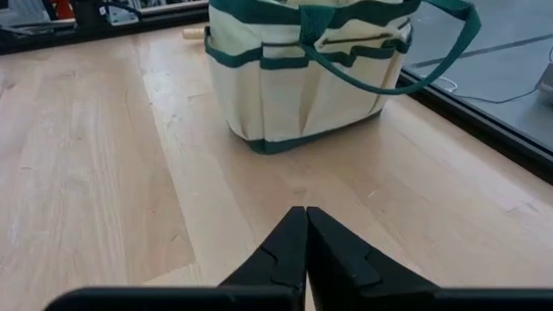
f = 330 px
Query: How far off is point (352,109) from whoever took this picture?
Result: 32.2 cm
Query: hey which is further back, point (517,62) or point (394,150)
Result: Point (517,62)
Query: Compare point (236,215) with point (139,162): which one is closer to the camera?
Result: Point (236,215)
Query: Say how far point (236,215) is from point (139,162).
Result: 12.6 cm
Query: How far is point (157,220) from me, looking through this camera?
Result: 26.4 cm
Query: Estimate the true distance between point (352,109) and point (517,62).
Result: 287.8 cm
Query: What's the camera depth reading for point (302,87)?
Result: 27.8 cm
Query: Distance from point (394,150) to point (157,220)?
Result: 23.2 cm
